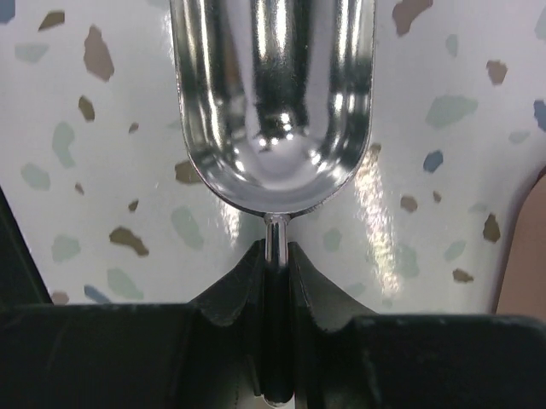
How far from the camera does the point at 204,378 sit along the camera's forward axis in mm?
48

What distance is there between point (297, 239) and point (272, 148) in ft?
0.17

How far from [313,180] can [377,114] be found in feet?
0.16

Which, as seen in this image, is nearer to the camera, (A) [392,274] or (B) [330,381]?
(B) [330,381]

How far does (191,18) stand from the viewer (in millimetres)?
103

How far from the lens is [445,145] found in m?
0.14

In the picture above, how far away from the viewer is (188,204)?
0.15 meters

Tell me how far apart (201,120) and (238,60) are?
22mm

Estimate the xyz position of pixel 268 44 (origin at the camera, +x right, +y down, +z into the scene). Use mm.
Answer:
(-4, -52, 106)

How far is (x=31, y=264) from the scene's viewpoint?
0.16 m

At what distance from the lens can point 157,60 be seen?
0.14 meters

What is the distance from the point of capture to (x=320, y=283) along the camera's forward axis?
96 mm

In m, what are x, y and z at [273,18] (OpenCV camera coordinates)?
(-0.002, -0.060, 0.103)

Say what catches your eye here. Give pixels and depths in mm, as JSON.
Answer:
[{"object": "scoop bowl", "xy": [273, 95], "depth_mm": 112}]

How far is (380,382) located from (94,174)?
0.15 m

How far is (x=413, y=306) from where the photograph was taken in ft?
0.52

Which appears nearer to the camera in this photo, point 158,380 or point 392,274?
point 158,380

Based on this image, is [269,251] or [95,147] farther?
[95,147]
